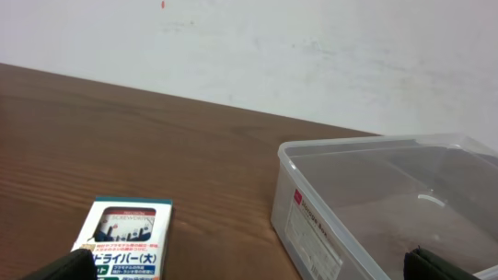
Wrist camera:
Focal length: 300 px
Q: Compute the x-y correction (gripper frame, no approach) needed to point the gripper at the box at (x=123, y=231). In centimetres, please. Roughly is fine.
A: left 13 cm, down 11 cm
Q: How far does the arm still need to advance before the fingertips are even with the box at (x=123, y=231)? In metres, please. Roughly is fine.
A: 0.15 m
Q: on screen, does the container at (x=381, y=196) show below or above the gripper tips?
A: above
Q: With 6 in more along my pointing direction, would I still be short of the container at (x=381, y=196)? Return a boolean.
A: true
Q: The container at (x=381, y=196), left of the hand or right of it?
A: right
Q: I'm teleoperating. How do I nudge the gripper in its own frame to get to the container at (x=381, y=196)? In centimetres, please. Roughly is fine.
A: right 17 cm, down 17 cm, forward 29 cm
